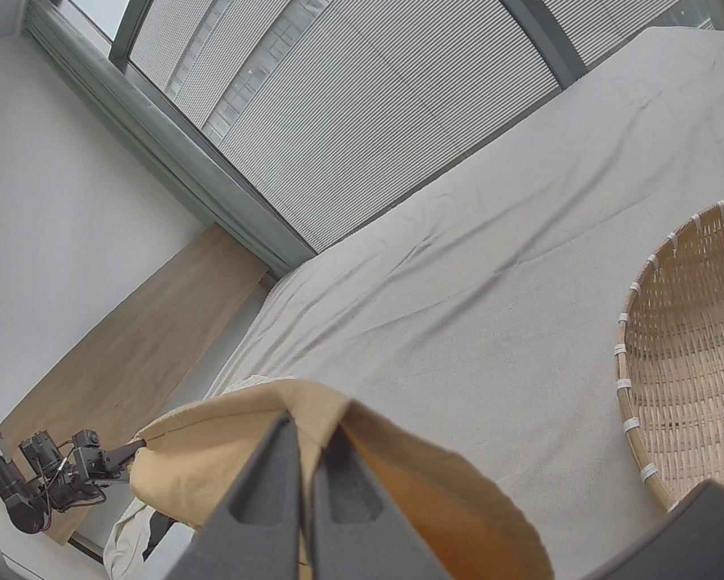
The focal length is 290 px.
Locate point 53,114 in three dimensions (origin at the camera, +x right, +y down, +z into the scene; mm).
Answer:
(-1602, -914, 831)

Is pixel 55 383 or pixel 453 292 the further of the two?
pixel 55 383

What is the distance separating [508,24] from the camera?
74.6 cm

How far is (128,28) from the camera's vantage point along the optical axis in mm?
829

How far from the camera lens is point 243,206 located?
1278mm

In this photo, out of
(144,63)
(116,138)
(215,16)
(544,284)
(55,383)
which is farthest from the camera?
(116,138)

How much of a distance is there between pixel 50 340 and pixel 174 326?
0.493m

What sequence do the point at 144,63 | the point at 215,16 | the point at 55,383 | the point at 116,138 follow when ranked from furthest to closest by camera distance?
1. the point at 116,138
2. the point at 144,63
3. the point at 215,16
4. the point at 55,383

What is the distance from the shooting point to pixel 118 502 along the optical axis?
65.4 centimetres

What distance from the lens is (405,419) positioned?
0.401 meters

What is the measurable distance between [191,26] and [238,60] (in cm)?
32.6

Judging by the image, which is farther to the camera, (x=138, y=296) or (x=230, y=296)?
(x=230, y=296)

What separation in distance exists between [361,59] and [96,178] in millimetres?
1346

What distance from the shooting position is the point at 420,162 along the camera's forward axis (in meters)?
1.121

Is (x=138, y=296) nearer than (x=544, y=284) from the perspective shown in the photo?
No

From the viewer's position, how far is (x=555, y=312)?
1.158 ft

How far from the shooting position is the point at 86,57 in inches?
30.54

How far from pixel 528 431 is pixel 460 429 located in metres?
0.082

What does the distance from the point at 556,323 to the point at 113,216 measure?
62.15 inches

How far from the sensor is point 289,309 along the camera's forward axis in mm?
1076

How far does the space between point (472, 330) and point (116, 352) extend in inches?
44.23

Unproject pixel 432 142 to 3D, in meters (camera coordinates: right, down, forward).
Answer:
(0.292, -0.561, 1.061)

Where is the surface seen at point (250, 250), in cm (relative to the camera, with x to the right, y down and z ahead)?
(-58.1, -20.4, 145.3)
